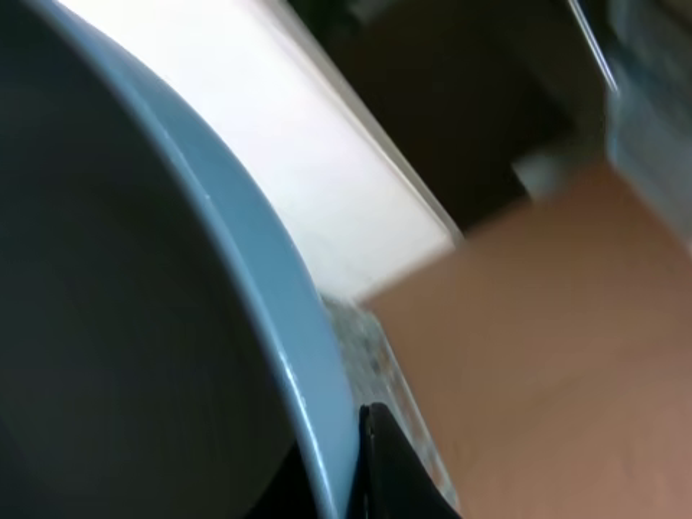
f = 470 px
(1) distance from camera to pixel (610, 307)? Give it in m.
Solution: 1.029 m
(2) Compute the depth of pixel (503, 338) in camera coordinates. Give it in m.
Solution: 1.097 m
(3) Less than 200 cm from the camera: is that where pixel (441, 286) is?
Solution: yes
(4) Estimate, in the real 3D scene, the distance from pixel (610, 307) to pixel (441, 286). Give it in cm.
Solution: 38.0 cm
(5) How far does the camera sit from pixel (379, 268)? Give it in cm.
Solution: 124.5 cm
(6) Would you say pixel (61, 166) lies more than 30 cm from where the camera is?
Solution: no
